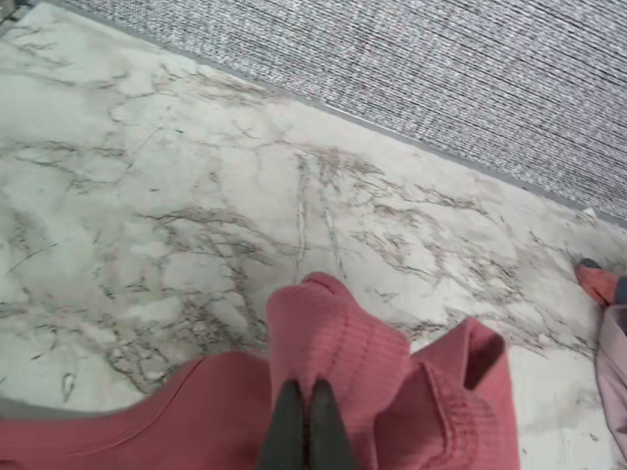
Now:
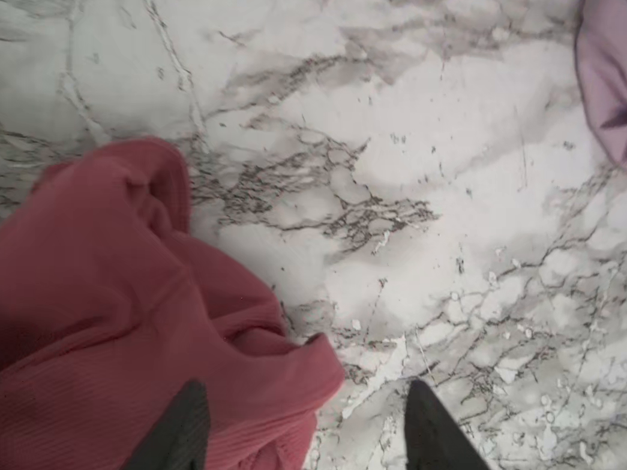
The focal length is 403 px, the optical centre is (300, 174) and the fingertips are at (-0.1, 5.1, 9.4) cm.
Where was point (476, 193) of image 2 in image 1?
[529, 454]
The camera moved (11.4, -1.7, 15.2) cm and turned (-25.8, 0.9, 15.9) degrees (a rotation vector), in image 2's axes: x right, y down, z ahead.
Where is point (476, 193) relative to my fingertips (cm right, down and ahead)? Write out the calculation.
Match in image 1: (529, 454)
Lens distortion: small
Corrected for the turn = (529, 454) rotated by (25.8, -0.9, -15.9) degrees = (524, 181)
Parallax in x = 524 - 476 = 48 px
Pixels from centre = 524 - 300 = 224 px
Depth = (focal length * move right - pixels from centre * move ahead) / parallax = (403 * 11.4 - 224 * 15.2) / 48 = (4594.2 - 3404.8) / 48 = 1189.4 / 48 = 24.8 cm
Right of the camera = (x - centre x) * depth / focal length = (476 - 300) * 24.8 / 403 = 10.8 cm
Down from the camera = (y - centre y) * depth / focal length = (193 - 174) * 24.8 / 403 = 1.2 cm
Offset = (right, down, depth) - fingertips = (10.8, 1.2, 24.8) - (-0.1, 5.1, 9.4) = (10.9, -3.9, 15.4) cm
If I closed now, would that point be between the fingertips? no
